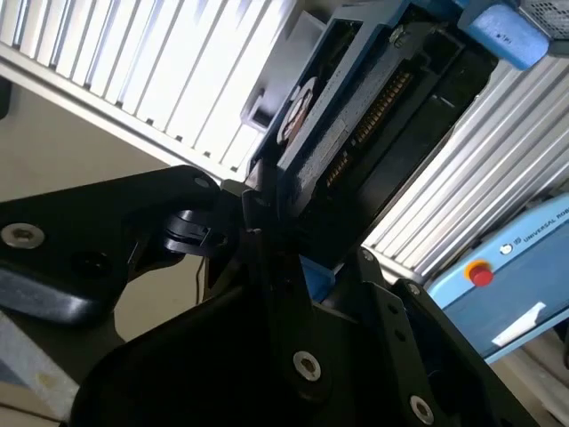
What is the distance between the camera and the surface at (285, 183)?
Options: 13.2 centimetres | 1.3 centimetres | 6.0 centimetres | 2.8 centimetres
13.2 centimetres
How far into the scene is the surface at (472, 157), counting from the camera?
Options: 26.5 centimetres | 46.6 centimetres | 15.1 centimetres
46.6 centimetres
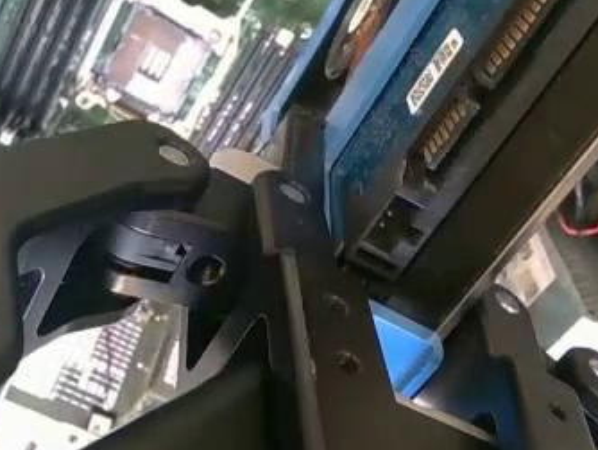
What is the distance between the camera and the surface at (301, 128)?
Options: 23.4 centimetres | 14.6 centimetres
14.6 centimetres
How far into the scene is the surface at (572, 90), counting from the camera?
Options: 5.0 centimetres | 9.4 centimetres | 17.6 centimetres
9.4 centimetres
